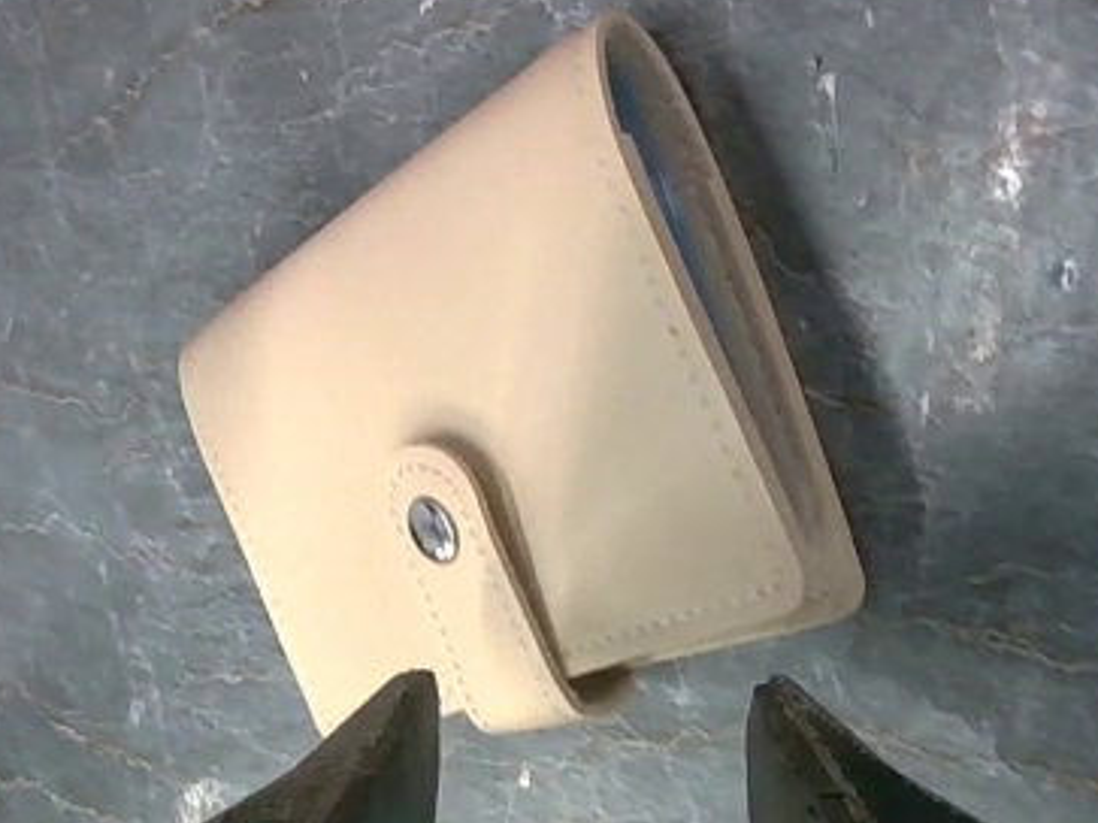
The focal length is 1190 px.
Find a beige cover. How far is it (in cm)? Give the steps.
Position in the image: (494, 340)
Edge pixels: (402, 170), (620, 699)
Span in the image = sqrt((620 - 402)^2 + (699 - 170)^2) = 572 px
True span: about 7.9 cm
Depth = focal length * true span / span in the image = 1190 * 7.9 / 572 = 16.4 cm
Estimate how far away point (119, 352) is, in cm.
24.3
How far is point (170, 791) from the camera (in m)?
0.287
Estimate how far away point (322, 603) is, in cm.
19.2
